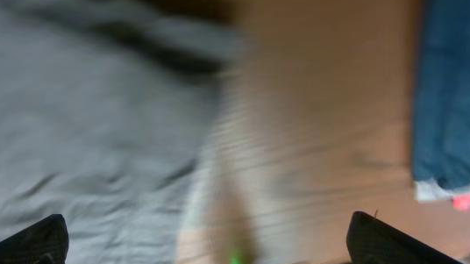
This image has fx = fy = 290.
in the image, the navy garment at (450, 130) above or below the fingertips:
above
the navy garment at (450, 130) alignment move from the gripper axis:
right 20.9 centimeters; down 2.7 centimeters
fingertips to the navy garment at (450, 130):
25.8 centimeters
